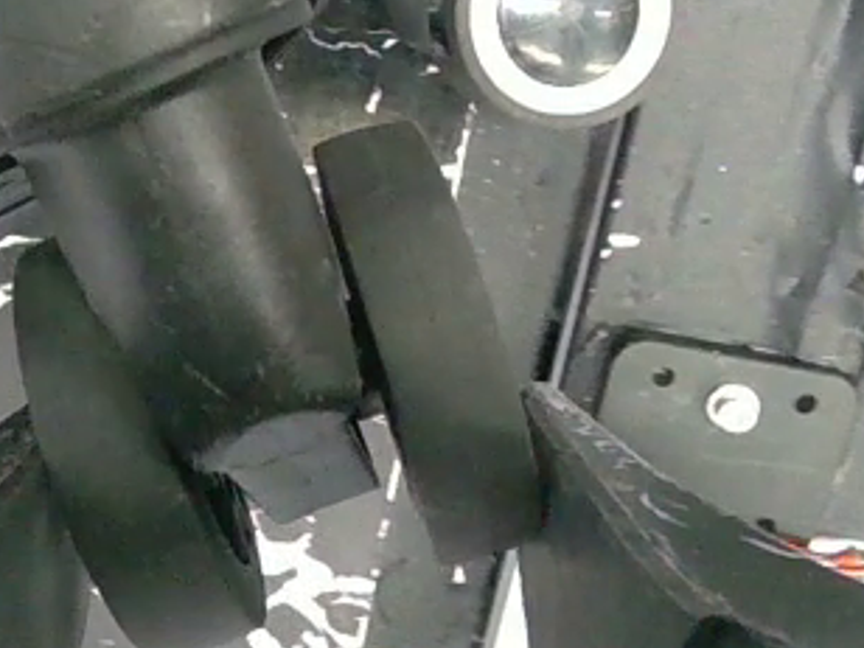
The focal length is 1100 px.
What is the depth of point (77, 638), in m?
0.13
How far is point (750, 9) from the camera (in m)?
0.28
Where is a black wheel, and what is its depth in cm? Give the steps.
Position in the image: (164, 531)
Endpoints: (27, 256), (220, 643)
Size in the image = √((220 - 27)² + (643 - 256)²) = 432 px
Real size ≈ 4.8 cm
Depth = focal length · real size / size in the image = 1100 · 4.8 / 432 = 12.2 cm
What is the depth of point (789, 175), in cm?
29.5
